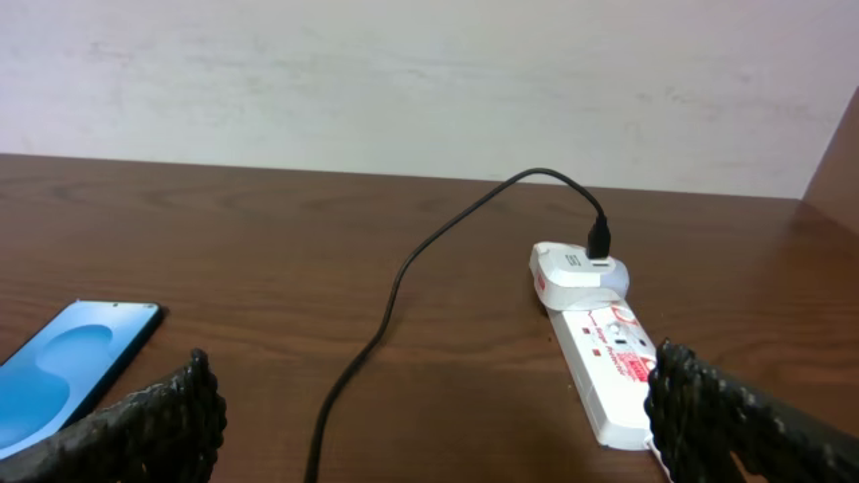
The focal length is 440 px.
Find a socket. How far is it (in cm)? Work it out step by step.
Pixel: (597, 341)
Opposite edges: (592, 311), (646, 448)
Size in pixels = √((646 − 592)² + (448 − 311)²) = 147 px
Actual size ≈ 10.5 cm
Depth = focal length × actual size / size in pixels = 440 × 10.5 / 147 = 31.4 cm
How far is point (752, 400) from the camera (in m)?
0.068
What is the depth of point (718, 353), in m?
0.350
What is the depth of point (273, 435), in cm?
26.9
